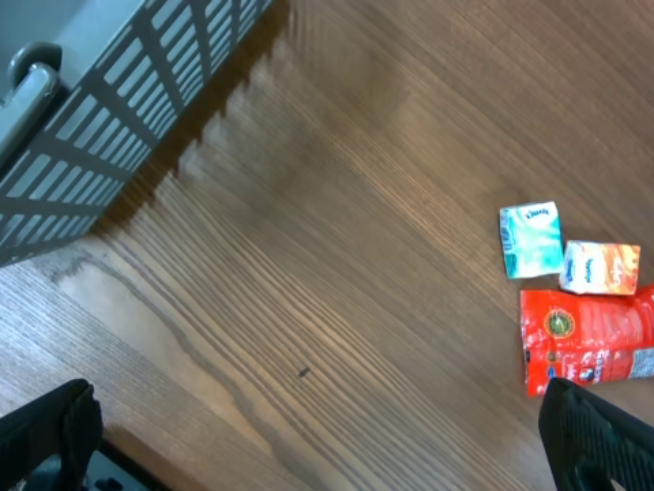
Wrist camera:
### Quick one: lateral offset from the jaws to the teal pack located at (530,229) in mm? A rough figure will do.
Right 208 mm.

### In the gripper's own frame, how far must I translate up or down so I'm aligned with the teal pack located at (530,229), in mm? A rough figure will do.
Down 105 mm.

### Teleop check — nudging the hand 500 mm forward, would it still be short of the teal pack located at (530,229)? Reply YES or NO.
NO.

